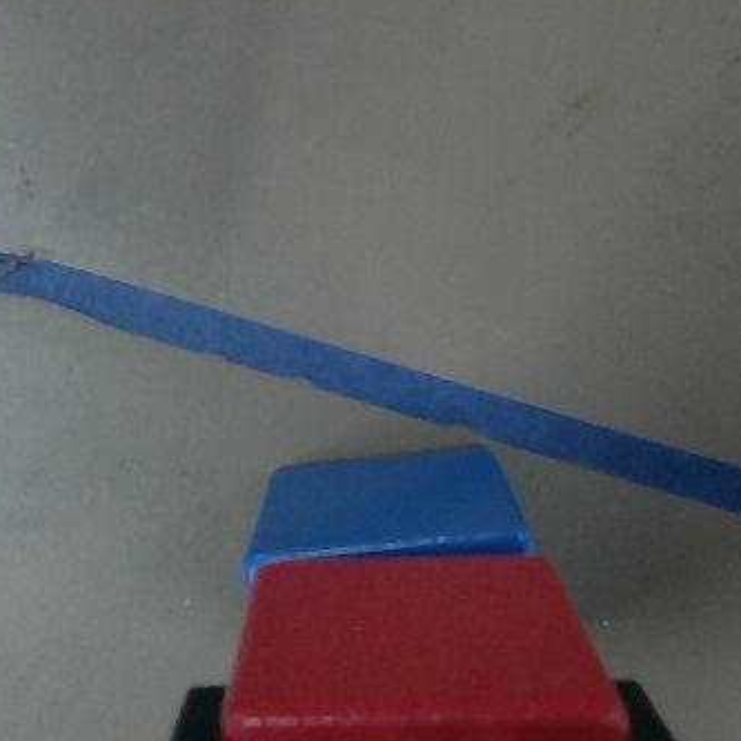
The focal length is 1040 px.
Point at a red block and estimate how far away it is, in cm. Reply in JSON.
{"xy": [426, 722], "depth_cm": 12.2}
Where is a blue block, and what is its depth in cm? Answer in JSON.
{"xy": [426, 501], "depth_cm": 19.1}
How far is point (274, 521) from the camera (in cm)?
19.1
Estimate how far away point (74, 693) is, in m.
0.233
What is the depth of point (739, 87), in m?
0.202
